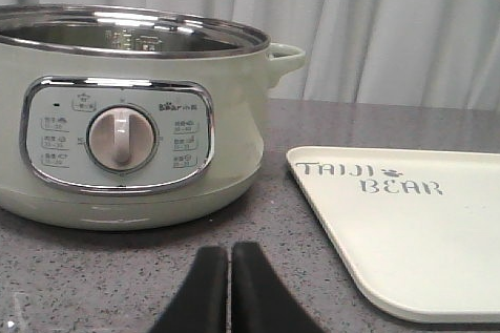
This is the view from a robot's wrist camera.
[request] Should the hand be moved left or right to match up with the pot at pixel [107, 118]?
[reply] Left for the pot at pixel [107, 118].
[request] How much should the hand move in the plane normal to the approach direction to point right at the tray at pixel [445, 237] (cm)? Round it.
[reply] You'd move 17 cm to the right and 14 cm down.
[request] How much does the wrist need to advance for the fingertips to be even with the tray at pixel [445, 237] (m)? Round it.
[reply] 0.24 m along the approach axis.
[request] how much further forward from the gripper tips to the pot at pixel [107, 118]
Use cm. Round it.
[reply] 19 cm in the pointing direction.
